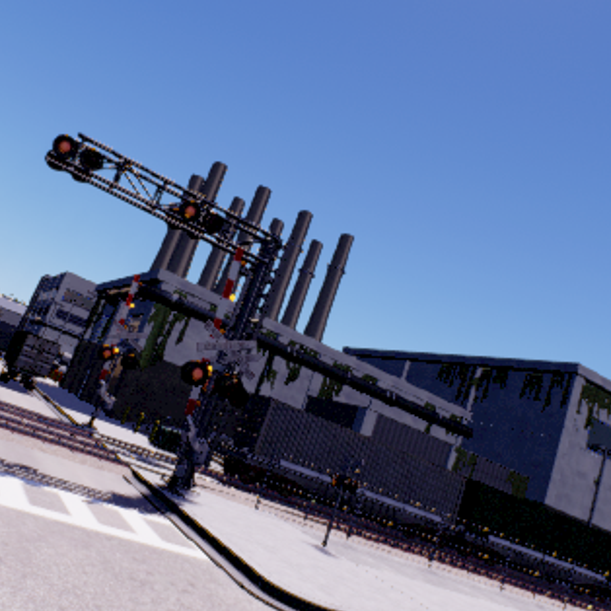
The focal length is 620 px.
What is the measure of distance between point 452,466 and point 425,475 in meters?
14.2

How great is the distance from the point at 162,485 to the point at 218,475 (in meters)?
11.2

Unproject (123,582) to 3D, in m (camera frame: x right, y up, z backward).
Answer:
(-2.69, -4.08, -9.07)

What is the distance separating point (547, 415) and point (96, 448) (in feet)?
128

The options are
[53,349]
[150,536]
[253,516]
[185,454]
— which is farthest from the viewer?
[53,349]

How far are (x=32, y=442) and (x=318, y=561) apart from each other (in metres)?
9.25

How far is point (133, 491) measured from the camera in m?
17.3

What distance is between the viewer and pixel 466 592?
23.1 metres

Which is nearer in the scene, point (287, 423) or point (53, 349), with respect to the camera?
point (287, 423)

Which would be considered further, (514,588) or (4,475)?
(514,588)

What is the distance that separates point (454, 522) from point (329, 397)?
18.4 m

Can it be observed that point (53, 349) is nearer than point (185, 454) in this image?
No

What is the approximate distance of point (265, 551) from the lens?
14.4 metres

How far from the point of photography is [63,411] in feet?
106

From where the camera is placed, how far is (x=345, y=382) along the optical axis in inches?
1950

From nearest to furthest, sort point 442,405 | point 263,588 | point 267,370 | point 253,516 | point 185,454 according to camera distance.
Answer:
point 263,588
point 185,454
point 253,516
point 267,370
point 442,405

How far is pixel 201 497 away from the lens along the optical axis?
763 inches

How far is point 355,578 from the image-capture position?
1537 centimetres

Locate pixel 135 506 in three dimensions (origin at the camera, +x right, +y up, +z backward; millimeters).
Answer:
(-4229, -4977, -15179)

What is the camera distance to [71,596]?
773 cm

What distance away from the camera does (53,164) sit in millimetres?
18327

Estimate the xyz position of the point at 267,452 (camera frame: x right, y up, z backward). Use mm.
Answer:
(-1780, -6591, -27872)

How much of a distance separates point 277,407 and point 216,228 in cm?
1110
